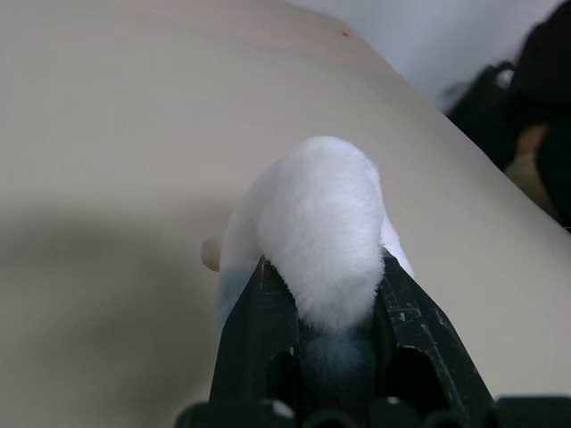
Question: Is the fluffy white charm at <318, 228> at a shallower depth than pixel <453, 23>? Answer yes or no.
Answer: Yes.

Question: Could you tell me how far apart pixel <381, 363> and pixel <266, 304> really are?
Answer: 2.3 cm.

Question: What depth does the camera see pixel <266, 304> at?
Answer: 6.3 cm.

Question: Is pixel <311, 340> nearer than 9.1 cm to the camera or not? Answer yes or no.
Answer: Yes.

